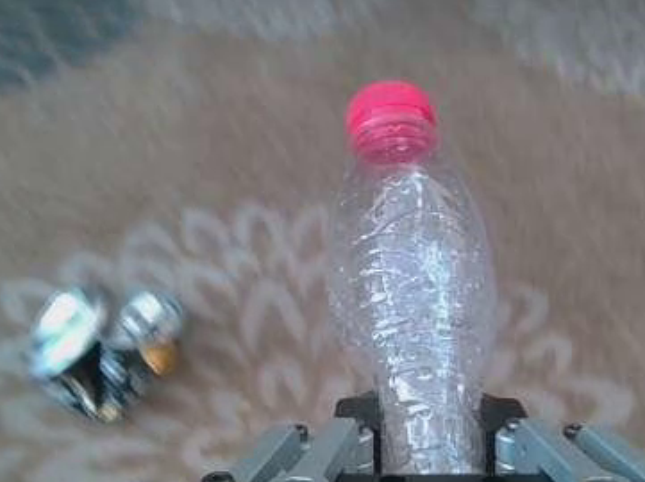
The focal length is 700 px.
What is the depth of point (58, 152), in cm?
60.6
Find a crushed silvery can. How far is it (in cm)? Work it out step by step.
Location: (97, 372)
Edges: (31, 350), (176, 360)
Size in pixels = √((176 − 31)² + (360 − 350)²) = 145 px
True size ≈ 8.8 cm
Depth = focal length × true size / size in pixels = 700 × 8.8 / 145 = 42.5 cm
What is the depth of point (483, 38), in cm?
88.9
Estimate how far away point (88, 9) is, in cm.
80.2
